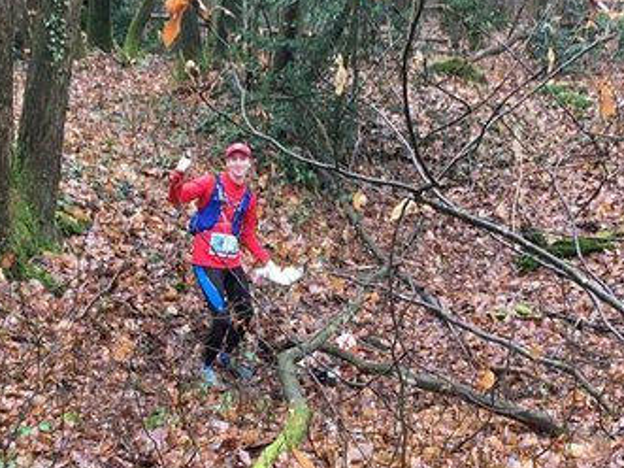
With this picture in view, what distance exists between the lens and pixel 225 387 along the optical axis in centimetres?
608

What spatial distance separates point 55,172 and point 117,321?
65.4 inches

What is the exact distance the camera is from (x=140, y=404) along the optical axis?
542 centimetres

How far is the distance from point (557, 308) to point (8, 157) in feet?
16.2

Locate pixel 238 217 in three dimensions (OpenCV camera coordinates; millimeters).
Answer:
(-577, -126, 6639)

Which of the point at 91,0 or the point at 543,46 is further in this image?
the point at 91,0

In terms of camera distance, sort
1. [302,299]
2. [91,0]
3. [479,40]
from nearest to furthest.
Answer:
[302,299], [479,40], [91,0]

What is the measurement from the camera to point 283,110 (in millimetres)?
10908

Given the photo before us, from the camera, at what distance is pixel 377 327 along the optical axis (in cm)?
719

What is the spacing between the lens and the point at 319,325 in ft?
23.4

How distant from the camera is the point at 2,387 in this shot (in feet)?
17.6

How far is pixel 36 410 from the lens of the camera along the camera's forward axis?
5.37 meters

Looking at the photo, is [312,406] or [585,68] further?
[585,68]

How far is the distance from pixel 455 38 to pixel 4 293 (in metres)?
8.27

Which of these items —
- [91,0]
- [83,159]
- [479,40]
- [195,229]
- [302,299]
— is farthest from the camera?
[91,0]

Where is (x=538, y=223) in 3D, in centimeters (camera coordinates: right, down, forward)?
(264, -12, 986)

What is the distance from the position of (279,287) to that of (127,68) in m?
9.08

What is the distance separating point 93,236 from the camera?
8.27 metres

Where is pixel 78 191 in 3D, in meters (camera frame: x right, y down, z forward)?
(-2.48, -0.45, 8.98)

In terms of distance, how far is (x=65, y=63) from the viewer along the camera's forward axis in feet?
24.9

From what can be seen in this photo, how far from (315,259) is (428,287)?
1344mm

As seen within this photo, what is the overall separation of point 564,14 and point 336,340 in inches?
386
